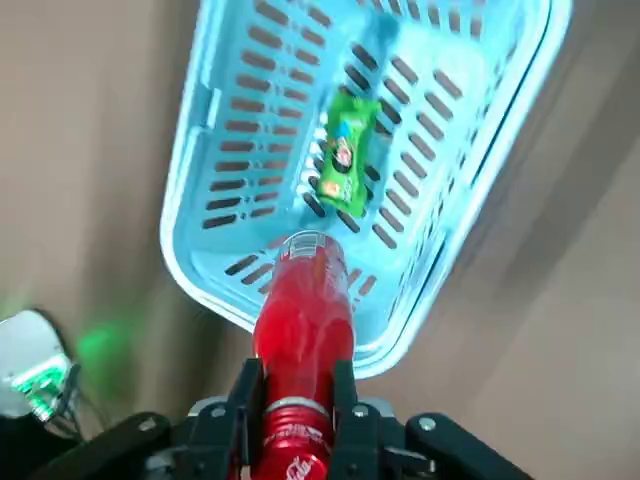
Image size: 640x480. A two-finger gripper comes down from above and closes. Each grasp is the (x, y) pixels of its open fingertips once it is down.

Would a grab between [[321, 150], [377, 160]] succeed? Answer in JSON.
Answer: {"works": true}

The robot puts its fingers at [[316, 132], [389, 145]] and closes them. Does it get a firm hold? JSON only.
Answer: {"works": false, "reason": "blocked"}

